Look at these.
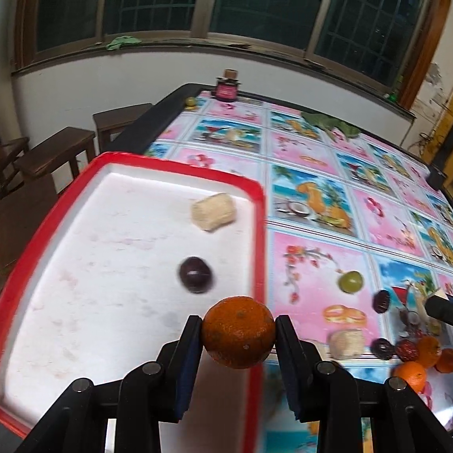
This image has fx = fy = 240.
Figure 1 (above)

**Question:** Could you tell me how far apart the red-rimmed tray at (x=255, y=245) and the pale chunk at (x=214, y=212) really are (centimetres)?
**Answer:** 5cm

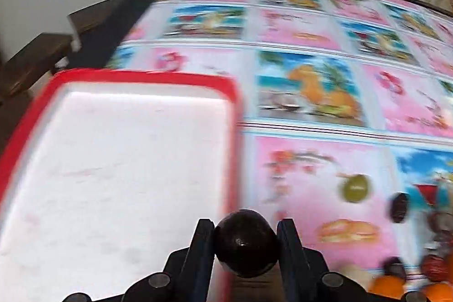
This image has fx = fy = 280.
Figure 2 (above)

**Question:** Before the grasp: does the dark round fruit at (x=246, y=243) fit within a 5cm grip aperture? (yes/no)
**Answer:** Yes

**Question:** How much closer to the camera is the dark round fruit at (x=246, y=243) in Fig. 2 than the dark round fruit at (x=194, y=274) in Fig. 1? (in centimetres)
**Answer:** 8cm

